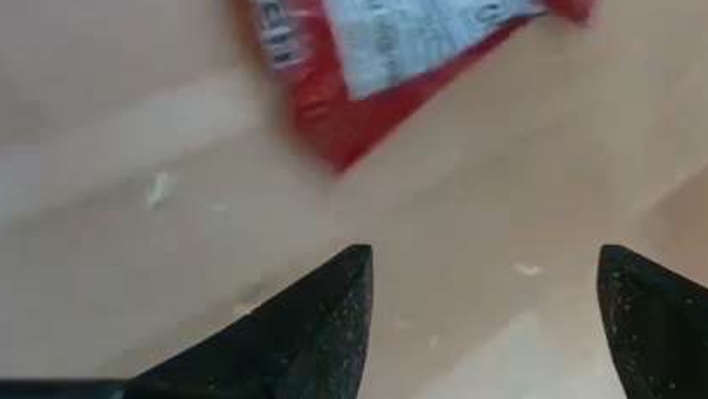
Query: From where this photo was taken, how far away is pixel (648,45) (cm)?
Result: 18.6 cm
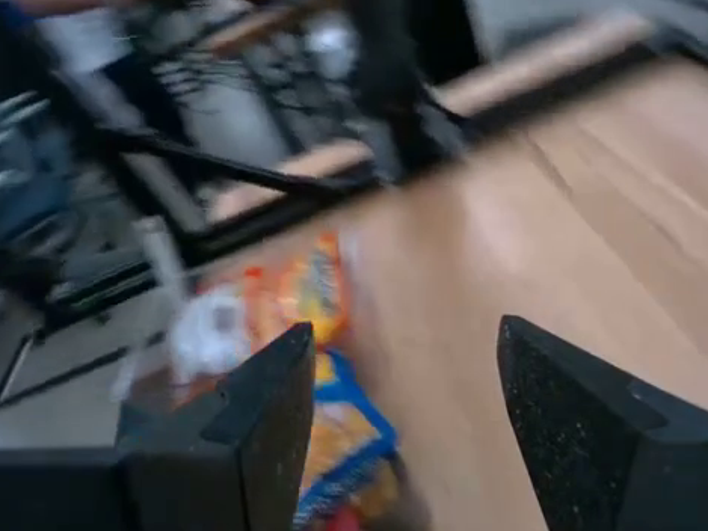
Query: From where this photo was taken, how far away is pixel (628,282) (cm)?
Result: 43.4 cm
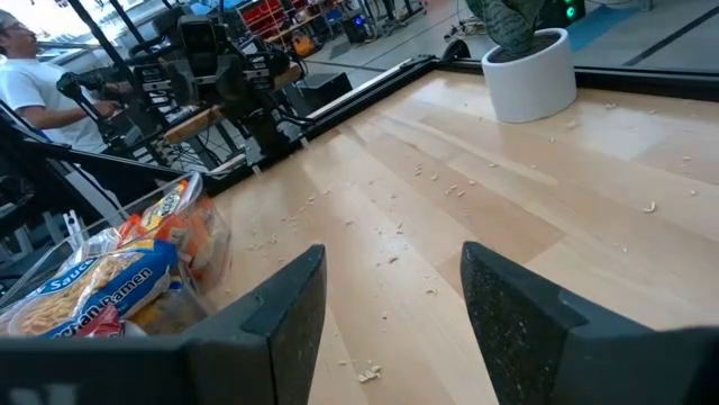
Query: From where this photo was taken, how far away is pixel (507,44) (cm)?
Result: 42.4 cm
